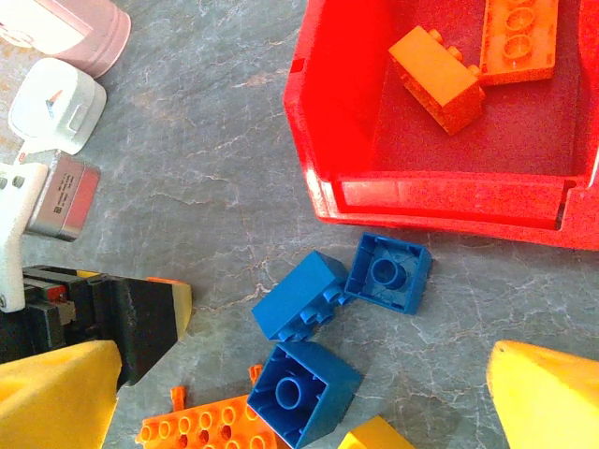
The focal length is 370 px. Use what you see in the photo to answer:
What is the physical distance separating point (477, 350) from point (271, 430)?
0.351 ft

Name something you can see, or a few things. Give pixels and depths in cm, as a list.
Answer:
- containers (440,198): 15.3 cm
- reddish label (80,200): 18.8 cm

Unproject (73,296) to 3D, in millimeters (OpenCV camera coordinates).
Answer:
(-111, 36, 175)

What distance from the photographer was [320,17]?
0.16 meters

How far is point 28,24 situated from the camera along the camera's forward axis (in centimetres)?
35.3

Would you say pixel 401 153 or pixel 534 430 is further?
pixel 401 153

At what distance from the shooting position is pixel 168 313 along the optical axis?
0.710 feet

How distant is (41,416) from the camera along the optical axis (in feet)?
0.22

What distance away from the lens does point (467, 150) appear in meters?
0.19

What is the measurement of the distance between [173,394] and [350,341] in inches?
4.93

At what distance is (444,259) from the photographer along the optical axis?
0.598 feet

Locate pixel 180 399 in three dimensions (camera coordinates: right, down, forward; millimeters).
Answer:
(-79, 114, 233)

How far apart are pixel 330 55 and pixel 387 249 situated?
0.10m

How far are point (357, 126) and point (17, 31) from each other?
1.231 ft

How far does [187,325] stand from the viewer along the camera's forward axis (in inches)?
9.94

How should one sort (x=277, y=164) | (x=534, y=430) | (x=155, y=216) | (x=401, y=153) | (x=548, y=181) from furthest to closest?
(x=155, y=216) > (x=277, y=164) > (x=401, y=153) > (x=548, y=181) > (x=534, y=430)

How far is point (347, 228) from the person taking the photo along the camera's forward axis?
0.21m

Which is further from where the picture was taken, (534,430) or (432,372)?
(432,372)
